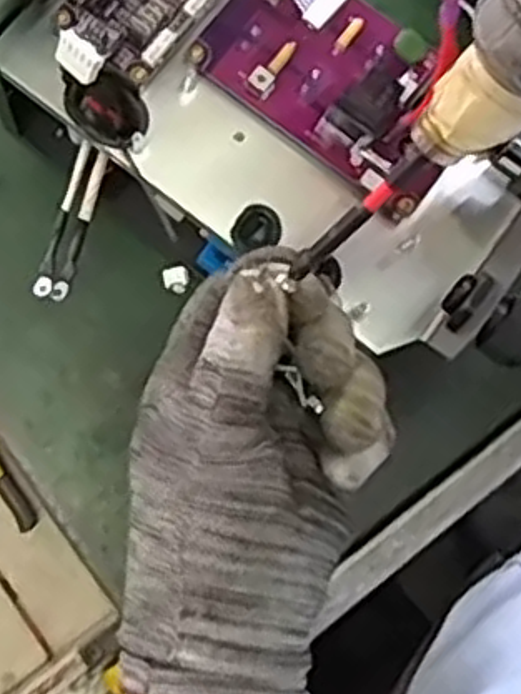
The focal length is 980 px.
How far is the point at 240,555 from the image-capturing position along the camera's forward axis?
337 millimetres

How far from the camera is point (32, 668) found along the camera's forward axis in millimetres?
670

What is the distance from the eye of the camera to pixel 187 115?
19.52 inches

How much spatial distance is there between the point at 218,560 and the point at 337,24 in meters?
0.292

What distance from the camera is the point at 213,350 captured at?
347 millimetres

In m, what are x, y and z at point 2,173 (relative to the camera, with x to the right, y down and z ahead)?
(-0.166, -0.111, 0.607)

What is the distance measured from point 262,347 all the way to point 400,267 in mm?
172

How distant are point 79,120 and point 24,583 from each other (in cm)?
34.1

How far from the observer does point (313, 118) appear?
490 mm

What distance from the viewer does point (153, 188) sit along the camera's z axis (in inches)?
18.99

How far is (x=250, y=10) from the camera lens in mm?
491

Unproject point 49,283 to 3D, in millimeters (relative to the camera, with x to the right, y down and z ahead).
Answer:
(-115, -34, 521)

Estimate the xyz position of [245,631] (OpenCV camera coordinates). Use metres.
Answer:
(-0.007, 0.092, 0.345)

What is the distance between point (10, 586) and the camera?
0.671m

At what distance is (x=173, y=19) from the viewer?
1.539 feet

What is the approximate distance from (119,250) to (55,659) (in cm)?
27.6

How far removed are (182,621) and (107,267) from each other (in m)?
0.307
